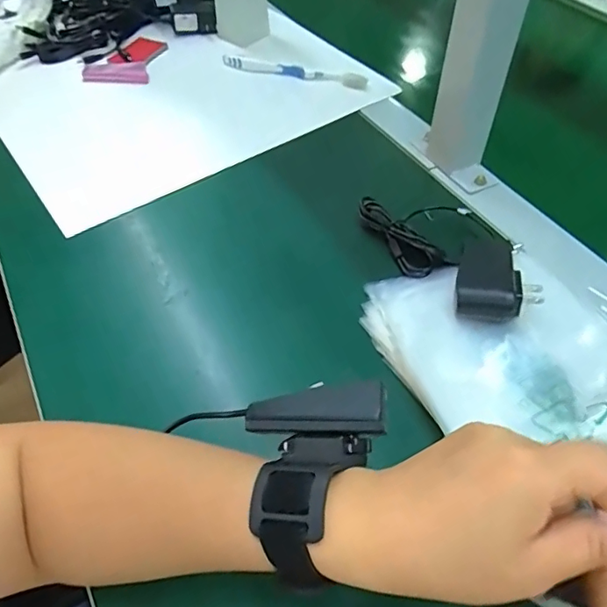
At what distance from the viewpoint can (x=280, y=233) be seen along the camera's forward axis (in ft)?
2.00

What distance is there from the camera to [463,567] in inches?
7.60

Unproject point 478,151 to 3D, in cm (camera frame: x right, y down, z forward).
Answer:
(17.3, -15.1, 51.3)

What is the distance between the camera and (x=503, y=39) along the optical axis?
434mm

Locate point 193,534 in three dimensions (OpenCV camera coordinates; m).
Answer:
(-0.053, 0.112, 0.251)

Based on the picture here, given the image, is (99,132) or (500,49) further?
(99,132)

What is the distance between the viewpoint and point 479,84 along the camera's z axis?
18.52 inches

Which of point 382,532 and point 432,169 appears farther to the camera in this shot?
point 432,169

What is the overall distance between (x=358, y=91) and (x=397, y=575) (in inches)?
22.27

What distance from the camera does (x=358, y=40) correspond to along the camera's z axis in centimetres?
165.4

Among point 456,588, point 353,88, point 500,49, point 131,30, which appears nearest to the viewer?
point 456,588

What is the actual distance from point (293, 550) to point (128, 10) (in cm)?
74.3

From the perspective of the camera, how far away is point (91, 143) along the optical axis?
0.75 metres

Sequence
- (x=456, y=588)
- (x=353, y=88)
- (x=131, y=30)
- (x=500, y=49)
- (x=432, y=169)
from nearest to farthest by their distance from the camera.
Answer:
(x=456, y=588) < (x=500, y=49) < (x=432, y=169) < (x=353, y=88) < (x=131, y=30)

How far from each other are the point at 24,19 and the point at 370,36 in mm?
1208

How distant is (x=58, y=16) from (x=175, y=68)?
0.599ft

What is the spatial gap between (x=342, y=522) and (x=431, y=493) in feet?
0.13

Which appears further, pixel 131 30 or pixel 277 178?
pixel 131 30

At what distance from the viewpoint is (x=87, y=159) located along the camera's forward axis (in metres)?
0.77

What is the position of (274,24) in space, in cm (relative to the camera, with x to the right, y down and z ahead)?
(-4.0, -38.9, 72.4)

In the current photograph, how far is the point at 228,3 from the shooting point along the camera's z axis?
0.69m

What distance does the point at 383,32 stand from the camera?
1613 mm

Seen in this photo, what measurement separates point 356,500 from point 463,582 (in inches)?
2.01
